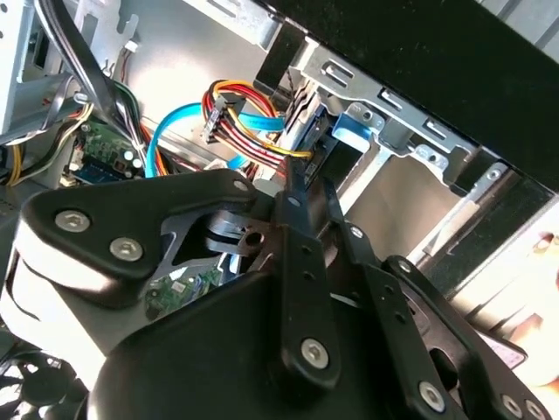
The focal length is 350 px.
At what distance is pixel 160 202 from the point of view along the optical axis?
8.7cm

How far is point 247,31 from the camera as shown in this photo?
0.12 metres

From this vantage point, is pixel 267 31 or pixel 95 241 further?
pixel 267 31

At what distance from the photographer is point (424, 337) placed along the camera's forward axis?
10.2 centimetres

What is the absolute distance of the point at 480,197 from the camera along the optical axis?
0.488ft

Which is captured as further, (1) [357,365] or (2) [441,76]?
(2) [441,76]

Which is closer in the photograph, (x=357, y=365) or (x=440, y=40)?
(x=357, y=365)

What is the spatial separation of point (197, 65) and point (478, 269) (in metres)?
0.25

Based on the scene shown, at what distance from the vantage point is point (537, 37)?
0.27 metres

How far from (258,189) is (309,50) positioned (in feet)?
0.17

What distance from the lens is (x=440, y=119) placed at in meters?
0.13

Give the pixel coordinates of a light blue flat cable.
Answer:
(153, 146)

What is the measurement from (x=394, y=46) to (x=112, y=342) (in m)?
0.12

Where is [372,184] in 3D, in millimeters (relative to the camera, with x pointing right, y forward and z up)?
(84, 307, 21)

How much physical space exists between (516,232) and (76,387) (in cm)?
38.6

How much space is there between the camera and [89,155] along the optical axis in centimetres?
31.2

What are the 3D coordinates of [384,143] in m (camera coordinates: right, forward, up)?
(0.048, 0.156, 0.029)

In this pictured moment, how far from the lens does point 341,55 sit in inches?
4.88
